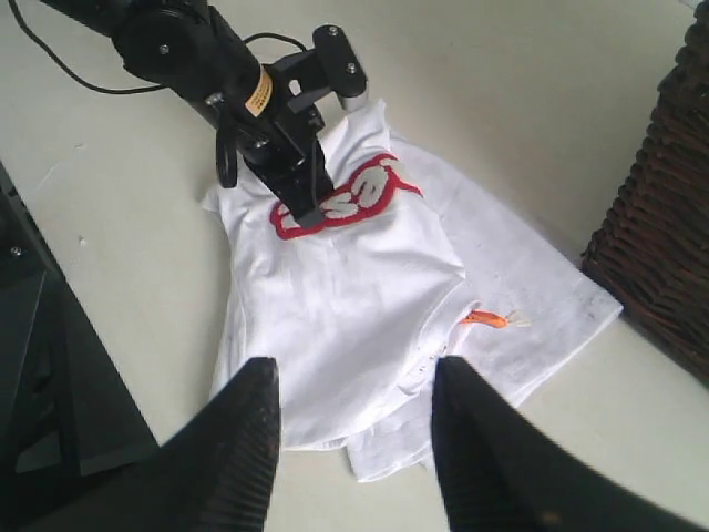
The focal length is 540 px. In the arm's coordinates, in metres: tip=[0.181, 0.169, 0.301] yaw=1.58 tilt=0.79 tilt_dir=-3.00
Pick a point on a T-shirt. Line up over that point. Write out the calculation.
T-shirt: pixel (356, 289)
Spot straight below the gripper: (401, 464)
Error right in the image ≈ -0.034 m
Error up in the image ≈ 0.136 m
Image right, in the arm's axes = (cos(yaw), sin(yaw)) = (cos(1.58), sin(1.58)) = (-0.009, 1.000)
Image up, in the arm's axes = (-sin(yaw), cos(yaw)) = (-1.000, -0.009)
Move = error right × image right + error up × image up = -0.034 × (-0.009, 1.000) + 0.136 × (-1.000, -0.009) = (-0.136, -0.035) m
Goal = tip + move = (0.181, 0.169) + (-0.136, -0.035) = (0.045, 0.134) m
Length of the move = √((-0.136)² + (-0.035)²) = 0.140 m
Lined up already (within 0.02 m)? 0.140 ≥ 0.02, so no
